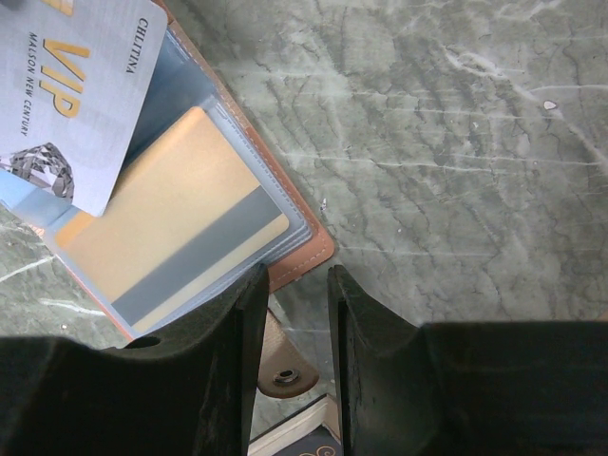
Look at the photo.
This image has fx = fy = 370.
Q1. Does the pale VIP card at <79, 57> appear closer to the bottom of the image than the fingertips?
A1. no

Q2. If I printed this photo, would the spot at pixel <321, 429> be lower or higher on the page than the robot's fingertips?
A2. lower

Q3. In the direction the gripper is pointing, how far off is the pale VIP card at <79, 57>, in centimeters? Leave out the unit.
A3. 2.7

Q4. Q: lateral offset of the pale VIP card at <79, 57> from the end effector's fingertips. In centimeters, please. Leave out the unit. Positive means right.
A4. -6.6

